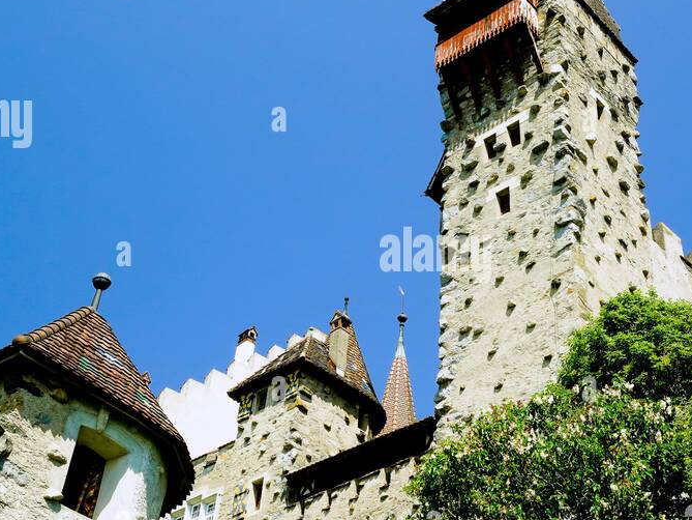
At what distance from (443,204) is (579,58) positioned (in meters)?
5.23

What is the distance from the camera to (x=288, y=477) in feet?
82.2

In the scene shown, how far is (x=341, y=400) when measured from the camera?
92.4 ft

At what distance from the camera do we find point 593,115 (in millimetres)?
24574

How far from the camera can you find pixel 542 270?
2119 centimetres

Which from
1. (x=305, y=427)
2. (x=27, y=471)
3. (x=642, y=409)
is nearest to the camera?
(x=27, y=471)

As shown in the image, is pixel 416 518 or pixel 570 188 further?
pixel 570 188

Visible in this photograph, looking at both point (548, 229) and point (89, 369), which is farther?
point (548, 229)

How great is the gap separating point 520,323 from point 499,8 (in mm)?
9911

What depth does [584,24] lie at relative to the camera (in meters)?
26.5

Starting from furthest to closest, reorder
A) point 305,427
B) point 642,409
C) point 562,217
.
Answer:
point 305,427 > point 562,217 > point 642,409

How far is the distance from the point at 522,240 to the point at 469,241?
1.79 metres

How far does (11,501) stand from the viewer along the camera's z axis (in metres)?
12.0

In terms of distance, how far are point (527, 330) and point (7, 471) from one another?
11.5m

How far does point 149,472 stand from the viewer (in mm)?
14100

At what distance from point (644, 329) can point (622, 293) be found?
1.43 m

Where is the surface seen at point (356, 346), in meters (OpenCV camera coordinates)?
(0.34, 2.69, 30.32)

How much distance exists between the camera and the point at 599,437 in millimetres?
14391

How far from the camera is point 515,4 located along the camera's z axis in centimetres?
2579

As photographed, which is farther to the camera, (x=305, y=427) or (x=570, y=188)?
(x=305, y=427)

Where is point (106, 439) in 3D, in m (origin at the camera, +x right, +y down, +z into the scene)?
(-3.32, 2.50, 13.83)

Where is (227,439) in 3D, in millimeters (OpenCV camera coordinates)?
(-4788, 7285, 39822)

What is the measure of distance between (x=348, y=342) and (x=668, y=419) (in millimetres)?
15737
